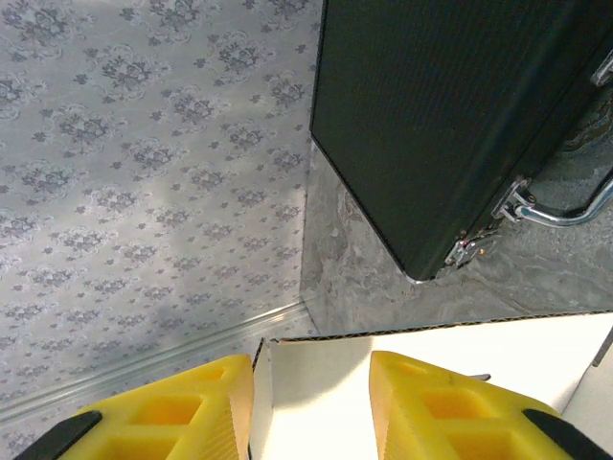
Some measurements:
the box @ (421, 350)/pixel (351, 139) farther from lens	pixel (351, 139)
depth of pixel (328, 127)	0.35m
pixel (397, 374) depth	0.08m
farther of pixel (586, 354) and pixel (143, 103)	pixel (143, 103)
